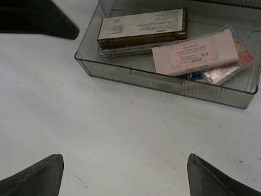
Question: Along the gripper's pointing direction, would the pink palette at (195, 51) lie beyond a 0.1 metres advance?
(1) Yes (2) No
Answer: 1

Question: Is the brown palette at (142, 26) inside 0.6 metres of the manipulator's finger tips?
(1) Yes (2) No
Answer: 1

Question: Say whether the arm needs to shift left or right to align with the pulled-out drawer at (162, 79).
(1) left (2) right
Answer: 2

Question: how much further does the gripper need to advance to be level with the pulled-out drawer at (162, 79)
(1) 0.183 metres (2) 0.387 metres
Answer: 1

Question: Along the approach direction, how far is the multicoloured palette at (226, 73) past the fingertips?
(1) 0.414 metres (2) 0.188 metres (3) 0.279 metres
Answer: 2

